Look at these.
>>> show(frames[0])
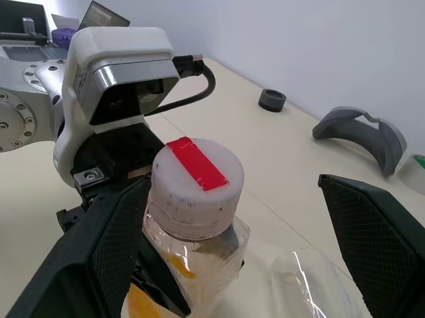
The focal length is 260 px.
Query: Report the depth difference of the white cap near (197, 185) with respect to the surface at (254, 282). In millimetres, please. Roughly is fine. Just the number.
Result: -152
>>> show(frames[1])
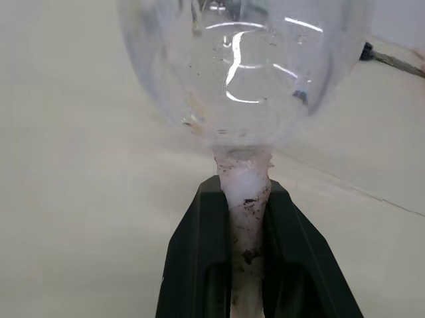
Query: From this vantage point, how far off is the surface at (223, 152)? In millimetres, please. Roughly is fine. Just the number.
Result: 79
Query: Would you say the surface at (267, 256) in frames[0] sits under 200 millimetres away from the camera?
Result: No
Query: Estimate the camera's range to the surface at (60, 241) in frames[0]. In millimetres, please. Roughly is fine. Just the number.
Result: 62
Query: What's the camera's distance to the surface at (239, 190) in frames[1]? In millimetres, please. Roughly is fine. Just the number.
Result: 72
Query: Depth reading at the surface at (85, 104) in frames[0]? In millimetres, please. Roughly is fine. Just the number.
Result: 112
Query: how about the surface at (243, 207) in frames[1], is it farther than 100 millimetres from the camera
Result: No
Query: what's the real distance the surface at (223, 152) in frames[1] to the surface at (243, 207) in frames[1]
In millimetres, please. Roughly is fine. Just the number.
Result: 18
